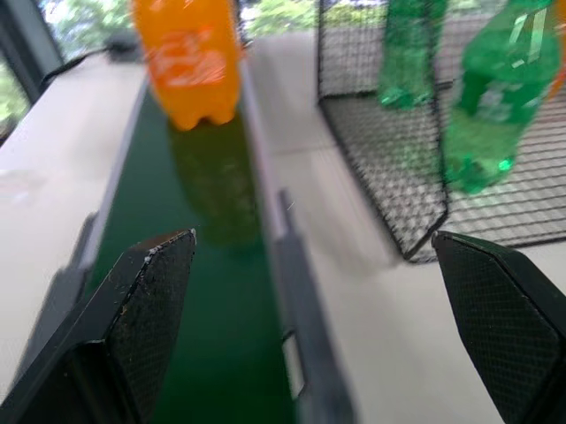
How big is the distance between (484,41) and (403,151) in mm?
121

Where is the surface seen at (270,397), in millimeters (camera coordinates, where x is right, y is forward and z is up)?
(-5, 126, -67)

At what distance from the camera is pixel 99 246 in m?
0.193

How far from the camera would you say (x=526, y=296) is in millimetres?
63

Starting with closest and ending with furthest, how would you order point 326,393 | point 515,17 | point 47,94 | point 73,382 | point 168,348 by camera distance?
point 73,382, point 168,348, point 326,393, point 515,17, point 47,94

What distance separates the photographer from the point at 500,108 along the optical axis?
0.241 metres

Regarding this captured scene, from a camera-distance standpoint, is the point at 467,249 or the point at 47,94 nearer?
the point at 467,249

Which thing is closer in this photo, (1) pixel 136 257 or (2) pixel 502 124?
(1) pixel 136 257

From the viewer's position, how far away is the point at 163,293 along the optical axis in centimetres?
7.7

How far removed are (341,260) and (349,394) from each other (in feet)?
0.398

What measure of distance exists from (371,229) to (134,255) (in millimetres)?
212

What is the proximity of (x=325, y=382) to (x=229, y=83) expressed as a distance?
0.716 feet

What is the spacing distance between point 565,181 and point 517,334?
0.302 metres

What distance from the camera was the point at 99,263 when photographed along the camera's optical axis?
18.3cm

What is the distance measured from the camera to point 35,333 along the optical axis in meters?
0.152

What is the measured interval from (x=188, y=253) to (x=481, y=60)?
0.784 ft

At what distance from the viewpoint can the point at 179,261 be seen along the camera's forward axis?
90 mm

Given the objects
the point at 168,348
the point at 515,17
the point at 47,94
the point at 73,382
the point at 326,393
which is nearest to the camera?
the point at 73,382

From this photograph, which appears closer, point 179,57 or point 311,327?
point 311,327

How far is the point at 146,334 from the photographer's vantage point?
0.222 ft

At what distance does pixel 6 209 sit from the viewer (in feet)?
1.081

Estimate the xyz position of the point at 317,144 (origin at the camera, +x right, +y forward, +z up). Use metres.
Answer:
(0.034, 0.352, 0.069)

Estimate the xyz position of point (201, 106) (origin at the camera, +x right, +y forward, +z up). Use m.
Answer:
(-0.063, 0.268, 0.082)
